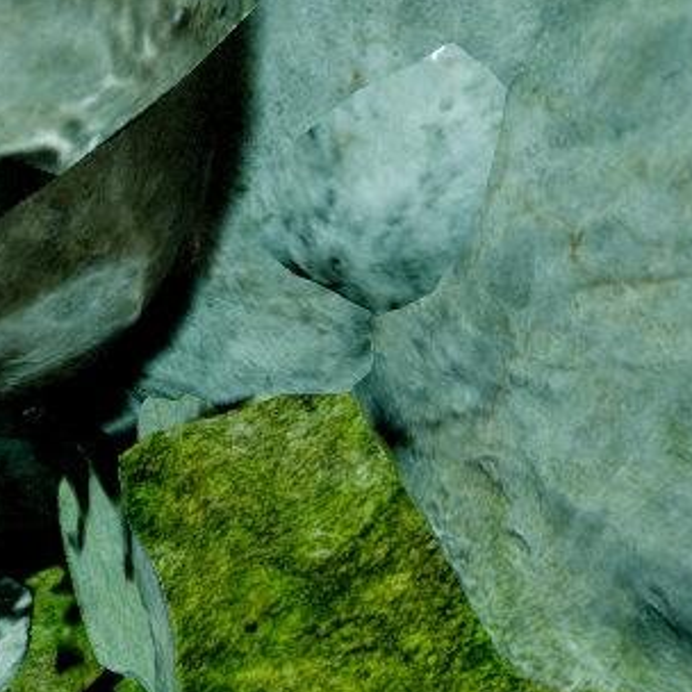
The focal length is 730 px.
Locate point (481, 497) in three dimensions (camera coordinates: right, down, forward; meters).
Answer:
(0.23, 0.28, 1.36)

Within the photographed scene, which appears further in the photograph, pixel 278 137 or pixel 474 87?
pixel 278 137

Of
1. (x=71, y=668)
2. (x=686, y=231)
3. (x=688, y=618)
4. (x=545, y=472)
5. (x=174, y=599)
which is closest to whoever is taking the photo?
(x=686, y=231)

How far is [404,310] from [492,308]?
0.74 ft

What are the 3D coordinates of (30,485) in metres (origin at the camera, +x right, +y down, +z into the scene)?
(-4.93, 2.19, 10.53)

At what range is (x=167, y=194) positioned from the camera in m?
1.24

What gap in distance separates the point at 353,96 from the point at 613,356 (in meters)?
0.52

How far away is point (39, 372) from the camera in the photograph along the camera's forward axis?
1.38 m

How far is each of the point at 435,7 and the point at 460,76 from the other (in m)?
0.09

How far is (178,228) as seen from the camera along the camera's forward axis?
1.38 meters

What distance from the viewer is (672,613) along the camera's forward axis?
3.57ft

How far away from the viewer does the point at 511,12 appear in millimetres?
1018

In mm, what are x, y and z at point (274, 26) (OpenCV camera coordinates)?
(-114, -456, 1106)

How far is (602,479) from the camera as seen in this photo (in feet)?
3.71

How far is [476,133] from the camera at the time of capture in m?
1.12

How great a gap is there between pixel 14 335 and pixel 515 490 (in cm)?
88

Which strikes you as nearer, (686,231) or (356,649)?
(686,231)

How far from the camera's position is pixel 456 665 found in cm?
128

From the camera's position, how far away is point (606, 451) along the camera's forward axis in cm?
112

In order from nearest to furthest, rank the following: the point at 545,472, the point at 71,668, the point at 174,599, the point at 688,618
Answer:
the point at 688,618
the point at 545,472
the point at 174,599
the point at 71,668

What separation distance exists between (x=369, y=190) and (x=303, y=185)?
0.13 metres

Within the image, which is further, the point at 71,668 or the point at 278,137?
the point at 71,668

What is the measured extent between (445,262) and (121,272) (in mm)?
544
